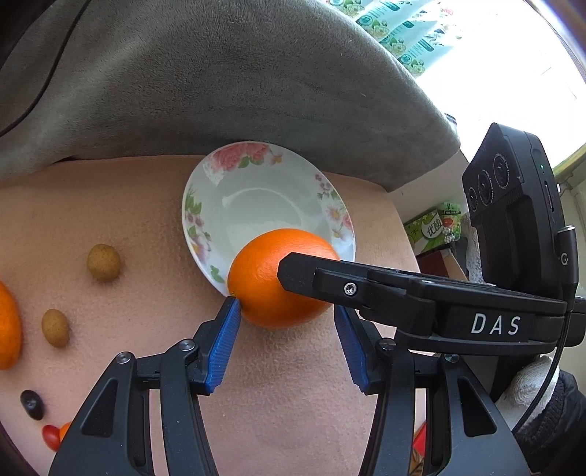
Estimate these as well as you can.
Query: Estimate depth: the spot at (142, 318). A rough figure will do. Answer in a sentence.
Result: Seen from the camera, the spot at (142, 318) lies at a depth of 5 inches.
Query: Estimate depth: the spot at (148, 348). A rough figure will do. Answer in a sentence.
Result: Seen from the camera, the spot at (148, 348) lies at a depth of 5 inches.
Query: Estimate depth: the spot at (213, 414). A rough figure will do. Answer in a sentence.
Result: Seen from the camera, the spot at (213, 414) lies at a depth of 5 inches.
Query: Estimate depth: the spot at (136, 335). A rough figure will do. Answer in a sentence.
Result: Seen from the camera, the spot at (136, 335) lies at a depth of 5 inches.
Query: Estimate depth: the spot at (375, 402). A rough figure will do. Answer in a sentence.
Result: Seen from the camera, the spot at (375, 402) lies at a depth of 8 inches.
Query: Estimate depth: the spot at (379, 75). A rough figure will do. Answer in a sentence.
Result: Seen from the camera, the spot at (379, 75) lies at a depth of 6 inches.
